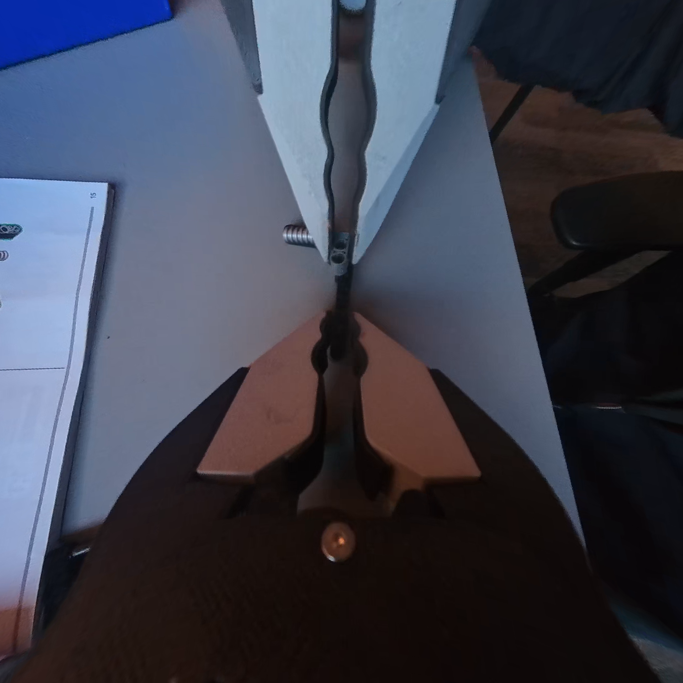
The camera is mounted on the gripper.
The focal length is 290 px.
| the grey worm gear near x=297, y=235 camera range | 15.2 cm |
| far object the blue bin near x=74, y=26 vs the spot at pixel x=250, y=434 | the blue bin near x=74, y=26 |
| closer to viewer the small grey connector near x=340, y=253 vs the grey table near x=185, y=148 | the small grey connector |
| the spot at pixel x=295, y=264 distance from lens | 16.0 cm |
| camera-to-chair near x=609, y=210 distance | 31.5 cm |
